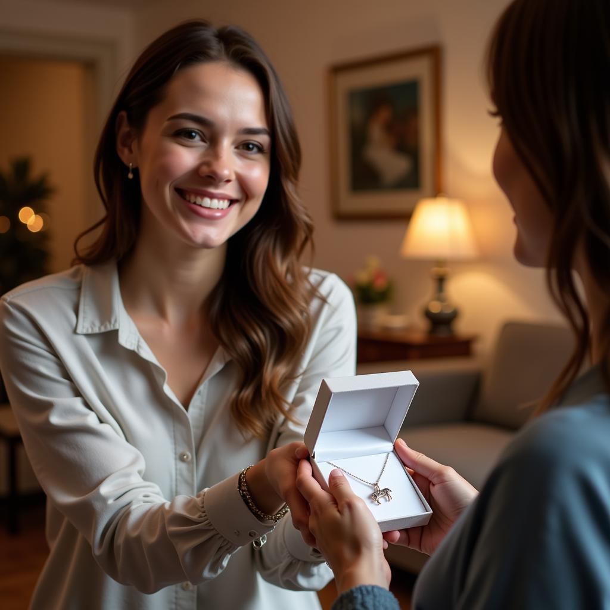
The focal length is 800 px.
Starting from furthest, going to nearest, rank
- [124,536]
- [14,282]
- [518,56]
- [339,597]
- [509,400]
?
1. [14,282]
2. [509,400]
3. [124,536]
4. [339,597]
5. [518,56]

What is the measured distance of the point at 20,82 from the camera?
7.68 m

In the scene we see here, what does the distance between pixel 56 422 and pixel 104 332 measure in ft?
0.68

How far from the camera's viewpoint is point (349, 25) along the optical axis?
16.6 feet

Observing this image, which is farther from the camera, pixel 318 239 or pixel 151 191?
pixel 318 239

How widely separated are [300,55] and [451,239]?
2027 millimetres

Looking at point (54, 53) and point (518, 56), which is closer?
point (518, 56)

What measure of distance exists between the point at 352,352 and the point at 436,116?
320 centimetres

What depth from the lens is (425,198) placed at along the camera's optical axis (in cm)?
465

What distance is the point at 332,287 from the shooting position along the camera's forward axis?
168 centimetres

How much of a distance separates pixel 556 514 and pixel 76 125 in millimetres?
7631

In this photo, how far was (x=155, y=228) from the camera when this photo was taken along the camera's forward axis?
5.31ft

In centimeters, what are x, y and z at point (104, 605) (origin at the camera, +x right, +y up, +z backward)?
(-36, -54, -145)

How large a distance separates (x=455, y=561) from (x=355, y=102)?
4.54 metres

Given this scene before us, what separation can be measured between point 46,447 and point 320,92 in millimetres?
4322

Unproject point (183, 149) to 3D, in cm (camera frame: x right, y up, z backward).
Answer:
(-23, 29, -151)

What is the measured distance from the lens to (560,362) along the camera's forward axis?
356 centimetres

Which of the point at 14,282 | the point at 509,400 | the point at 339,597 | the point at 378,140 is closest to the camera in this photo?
the point at 339,597

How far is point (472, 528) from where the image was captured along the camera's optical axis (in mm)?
777

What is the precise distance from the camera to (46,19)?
246 inches

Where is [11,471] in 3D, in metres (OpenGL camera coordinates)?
(-1.55, -0.88, -4.23)

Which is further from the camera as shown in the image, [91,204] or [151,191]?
[91,204]

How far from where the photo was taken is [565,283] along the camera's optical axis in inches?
31.0
